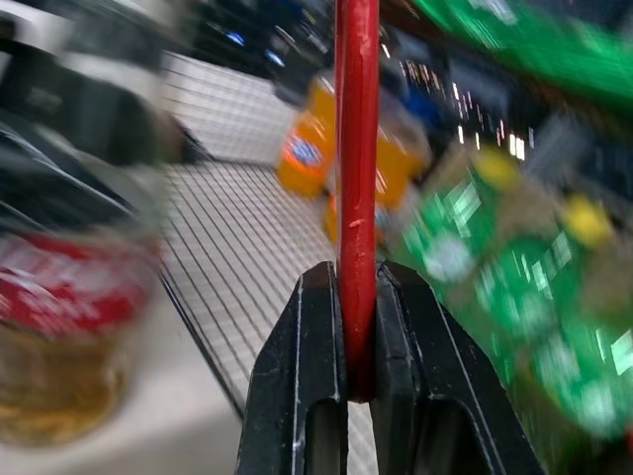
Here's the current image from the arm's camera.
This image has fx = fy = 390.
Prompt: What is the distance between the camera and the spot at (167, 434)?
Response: 7.1 inches.

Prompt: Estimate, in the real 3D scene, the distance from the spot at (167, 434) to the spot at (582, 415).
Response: 9.2 inches.

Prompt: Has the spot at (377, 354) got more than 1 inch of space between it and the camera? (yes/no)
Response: Yes.

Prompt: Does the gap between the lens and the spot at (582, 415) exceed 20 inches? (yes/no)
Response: No.

